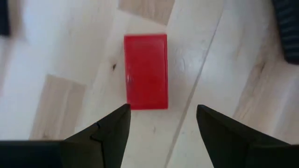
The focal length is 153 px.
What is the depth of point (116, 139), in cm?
7.6
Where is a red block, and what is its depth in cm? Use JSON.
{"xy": [146, 71], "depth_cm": 12.3}
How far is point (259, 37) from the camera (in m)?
0.14
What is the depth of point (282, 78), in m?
0.14
